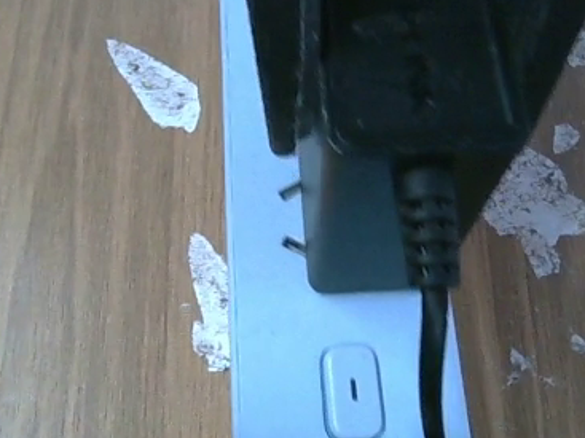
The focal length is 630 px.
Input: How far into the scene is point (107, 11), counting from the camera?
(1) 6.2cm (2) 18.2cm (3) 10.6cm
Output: 2
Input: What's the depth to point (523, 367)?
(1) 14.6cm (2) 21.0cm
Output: 1
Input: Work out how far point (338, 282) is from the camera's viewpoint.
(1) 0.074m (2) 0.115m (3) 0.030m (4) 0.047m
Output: 2
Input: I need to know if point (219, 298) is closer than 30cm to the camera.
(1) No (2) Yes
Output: 2
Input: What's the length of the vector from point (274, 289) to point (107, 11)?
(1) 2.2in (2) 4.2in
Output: 2
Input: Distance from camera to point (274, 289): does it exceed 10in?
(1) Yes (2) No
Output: 2
